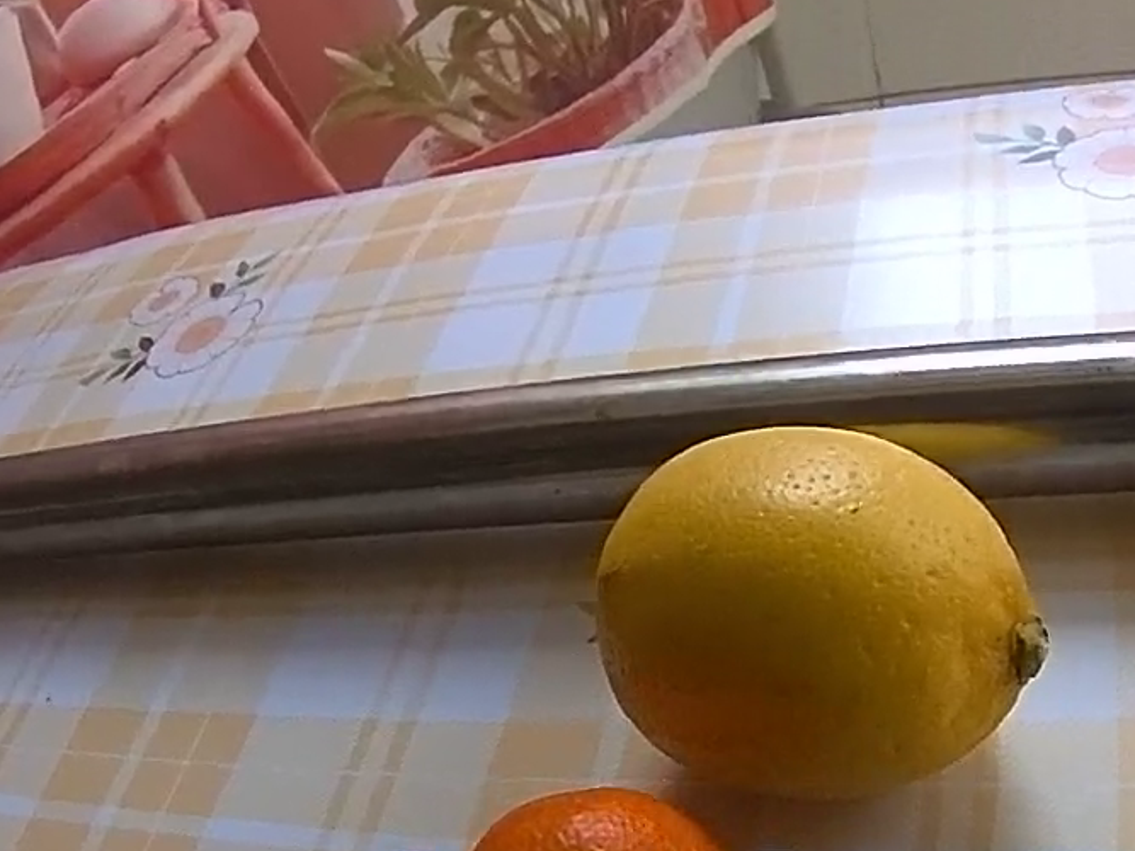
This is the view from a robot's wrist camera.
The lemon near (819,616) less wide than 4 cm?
No.
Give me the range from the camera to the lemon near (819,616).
16.2 cm.
